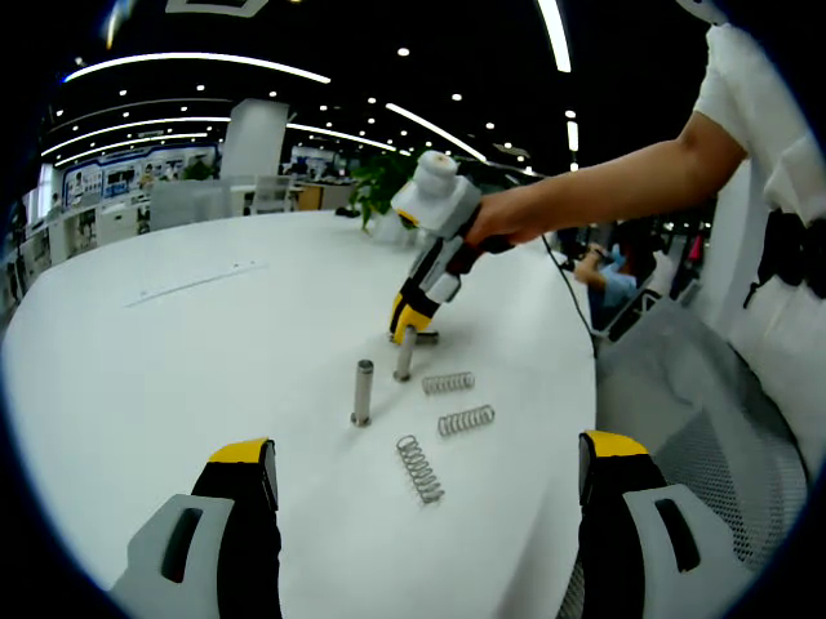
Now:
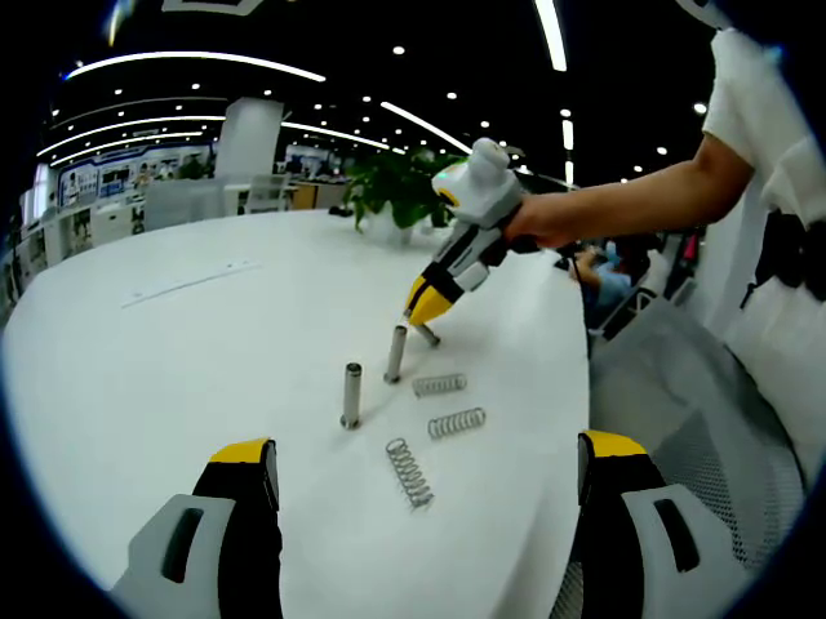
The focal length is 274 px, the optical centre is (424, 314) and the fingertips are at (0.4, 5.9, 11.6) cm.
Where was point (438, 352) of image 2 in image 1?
[446, 351]
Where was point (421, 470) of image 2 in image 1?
[431, 466]
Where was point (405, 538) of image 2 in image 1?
[413, 536]
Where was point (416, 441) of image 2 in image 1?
[426, 438]
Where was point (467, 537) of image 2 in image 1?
[477, 533]
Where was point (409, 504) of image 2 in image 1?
[419, 500]
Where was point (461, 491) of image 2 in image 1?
[469, 489]
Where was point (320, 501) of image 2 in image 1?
[329, 498]
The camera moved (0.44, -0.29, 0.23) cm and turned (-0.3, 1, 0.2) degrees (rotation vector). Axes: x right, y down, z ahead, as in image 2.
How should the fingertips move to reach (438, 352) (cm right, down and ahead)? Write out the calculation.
Same point in image 1: (446, 351)
Lens distortion: small
With the camera's turn undone = (446, 351) rotated by (0.3, -1, -0.2) degrees = (441, 349)
Disparity in x = 441 - 438 = 3 px, too small to triangulate
Depth ~ 32.9 cm
Right of the camera = (x - centre x) * depth / focal length = (438 - 424) * 32.9 / 274 = 1.7 cm
Down from the camera = (y - centre y) * depth / focal length = (352 - 314) * 32.9 / 274 = 4.6 cm
Offset = (right, down, depth) - fingertips = (1.7, 4.6, 32.9) - (0.4, 5.9, 11.6) = (1.3, -1.3, 21.3) cm
Between the fingers? no
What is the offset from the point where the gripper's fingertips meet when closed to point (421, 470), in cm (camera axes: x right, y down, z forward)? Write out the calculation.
Same point in image 1: (431, 466)
Lens distortion: too large to triangulate
Depth ~ 18.1 cm
Right of the camera ~ -0.2 cm
Down from the camera ~ 11.6 cm
Offset = (right, down, depth) - fingertips = (-0.2, 11.6, 18.1) - (0.4, 5.9, 11.6) = (-0.6, 5.7, 6.5) cm
Between the fingers? no
